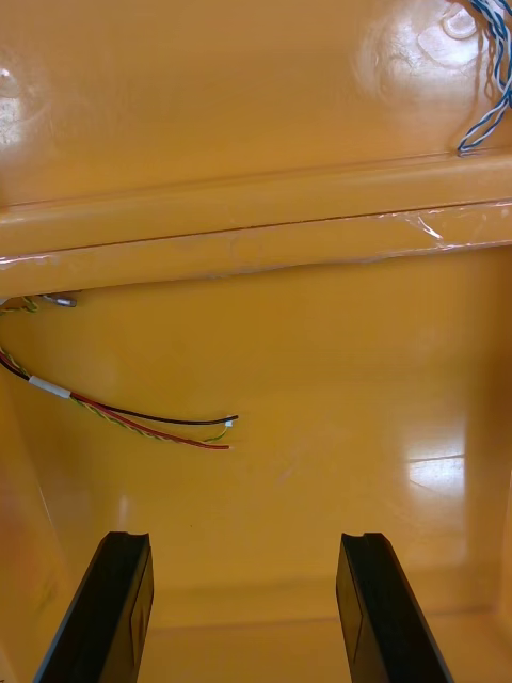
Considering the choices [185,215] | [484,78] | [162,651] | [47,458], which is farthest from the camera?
[162,651]

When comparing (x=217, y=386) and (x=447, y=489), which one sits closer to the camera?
(x=217, y=386)

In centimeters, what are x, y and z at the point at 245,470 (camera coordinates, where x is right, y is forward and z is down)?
(-0.1, 26.2, 8.0)

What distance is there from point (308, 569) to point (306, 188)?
0.255 metres

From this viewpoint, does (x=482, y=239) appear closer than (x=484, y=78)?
Yes

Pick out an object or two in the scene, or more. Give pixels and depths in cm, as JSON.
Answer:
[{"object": "bin walls", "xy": [484, 75], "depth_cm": 19.1}]

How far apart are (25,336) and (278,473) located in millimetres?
170

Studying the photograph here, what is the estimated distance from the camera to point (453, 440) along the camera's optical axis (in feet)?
0.833

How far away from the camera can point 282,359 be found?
0.237 meters

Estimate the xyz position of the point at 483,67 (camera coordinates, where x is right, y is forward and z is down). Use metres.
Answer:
(0.108, 0.190, -0.124)

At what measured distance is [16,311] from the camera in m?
0.230

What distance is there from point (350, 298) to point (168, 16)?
156 millimetres

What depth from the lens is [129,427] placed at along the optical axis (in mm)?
251

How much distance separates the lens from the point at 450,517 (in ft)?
0.896

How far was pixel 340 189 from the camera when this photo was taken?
0.483 ft

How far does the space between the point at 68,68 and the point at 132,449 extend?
0.667 ft

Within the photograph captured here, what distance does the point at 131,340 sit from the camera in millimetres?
235

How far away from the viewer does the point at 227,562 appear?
0.287 m
